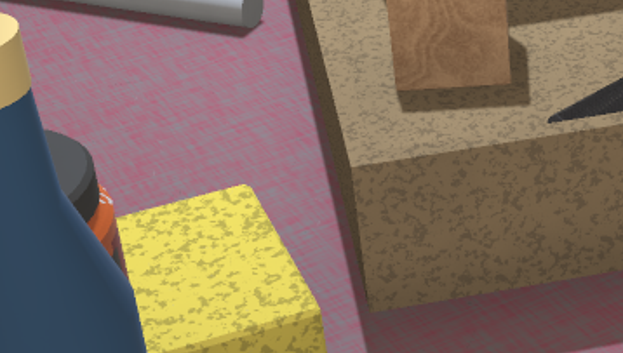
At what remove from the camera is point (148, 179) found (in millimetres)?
820

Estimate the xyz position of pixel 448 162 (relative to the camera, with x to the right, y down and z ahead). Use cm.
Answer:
(5.8, -0.6, 66.0)

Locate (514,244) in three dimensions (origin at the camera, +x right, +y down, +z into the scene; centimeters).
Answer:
(8.9, 3.0, 68.4)

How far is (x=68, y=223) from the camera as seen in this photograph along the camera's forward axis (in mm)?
456

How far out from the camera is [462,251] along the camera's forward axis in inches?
26.87

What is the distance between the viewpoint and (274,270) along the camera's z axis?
66.5 cm

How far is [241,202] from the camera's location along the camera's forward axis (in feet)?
2.349

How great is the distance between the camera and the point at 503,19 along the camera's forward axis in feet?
2.740

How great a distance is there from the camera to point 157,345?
2.065 ft

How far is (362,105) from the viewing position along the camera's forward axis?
855mm
